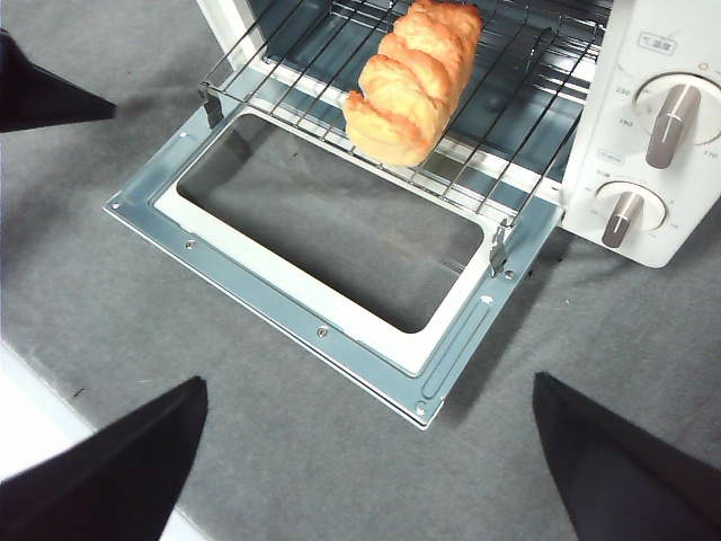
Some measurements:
Along the viewing direction, how far away is the door at 328,327?
Answer: around 0.327 metres
Let me know the depth of the bread at 411,79.
Answer: around 0.286 metres
Kindly provide the distance between the spot at pixel 181,53 and the bread at 411,79.
Answer: around 0.336 metres
How long would a straight line from the spot at pixel 567,269 to the door at 328,327 be?
Answer: around 0.170 metres
Not the pixel distance, the real one: how far is the spot at pixel 153,338 from the spot at pixel 136,481?
Answer: around 0.315 metres
Answer this for the image: the spot at pixel 674,205 closer to the camera than the spot at pixel 153,338? Write 1 for yes and 0 for no.
Answer: 1
